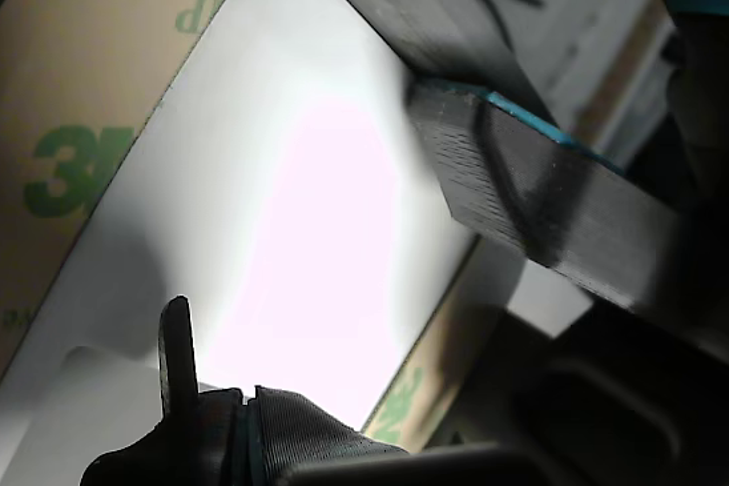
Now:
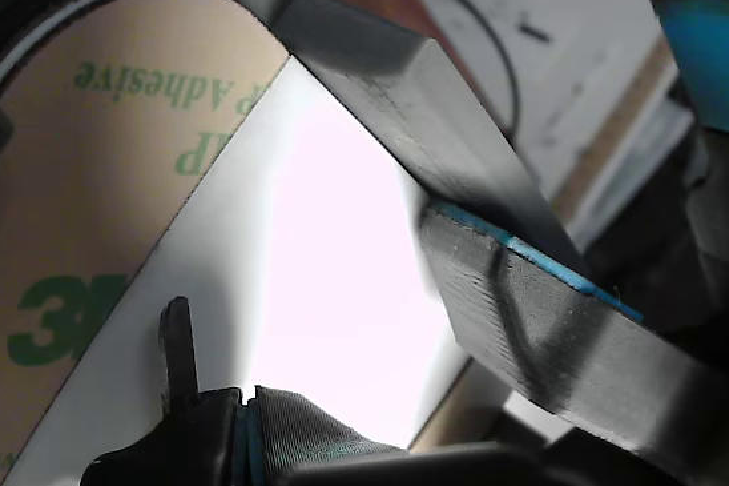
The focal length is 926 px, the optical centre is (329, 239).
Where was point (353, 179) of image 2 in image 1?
[341, 51]
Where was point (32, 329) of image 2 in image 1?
[47, 179]
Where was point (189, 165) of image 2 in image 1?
[188, 24]
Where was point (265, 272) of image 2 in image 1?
[263, 137]
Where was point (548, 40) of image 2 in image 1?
[540, 4]
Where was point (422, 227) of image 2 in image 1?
[410, 103]
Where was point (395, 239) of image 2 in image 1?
[386, 114]
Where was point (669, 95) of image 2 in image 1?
[663, 54]
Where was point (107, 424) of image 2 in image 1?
[119, 285]
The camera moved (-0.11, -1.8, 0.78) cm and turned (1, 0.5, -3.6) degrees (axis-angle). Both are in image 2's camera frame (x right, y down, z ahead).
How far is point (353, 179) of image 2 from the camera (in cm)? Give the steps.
In image 1: (341, 51)
Lens distortion: small
With the camera's turn undone = (341, 51) rotated by (-1, -0.5, 3.6) degrees = (344, 69)
Shift in y = 69 - 179 = -110 px
Pixels from centre = 69 - 239 = -170 px
Depth = (focal length * move down - pixels from centre * move ahead) / shift = (926 * (-1.8) - (-170) * 0.78) / (-110) = (-1666.8 - (-132.6)) / (-110) = -1534.2 / (-110) = 13.9 cm
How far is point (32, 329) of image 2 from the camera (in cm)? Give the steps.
In image 1: (47, 179)
Lens distortion: too large to triangulate
Depth ≈ 9.9 cm
